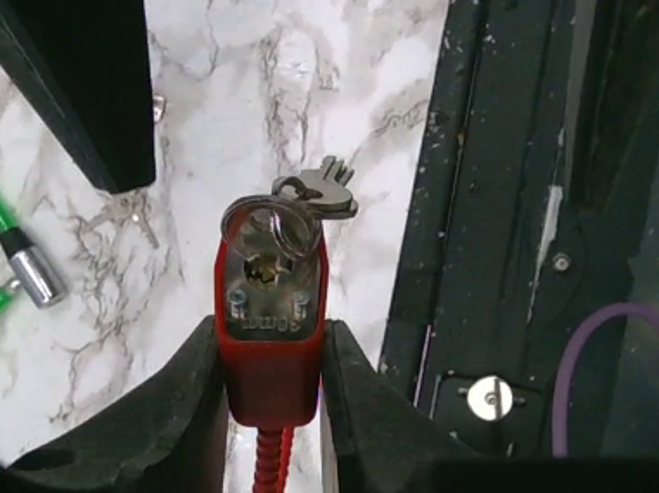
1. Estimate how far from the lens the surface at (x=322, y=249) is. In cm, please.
12.0 centimetres.
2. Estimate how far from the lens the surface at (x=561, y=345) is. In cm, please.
44.9 centimetres.
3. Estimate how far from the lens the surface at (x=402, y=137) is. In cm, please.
45.2 centimetres.
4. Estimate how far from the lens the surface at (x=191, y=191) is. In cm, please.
46.1 centimetres.
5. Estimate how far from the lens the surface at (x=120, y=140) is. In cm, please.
11.1 centimetres.
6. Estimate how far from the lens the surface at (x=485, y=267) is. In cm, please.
45.4 centimetres.
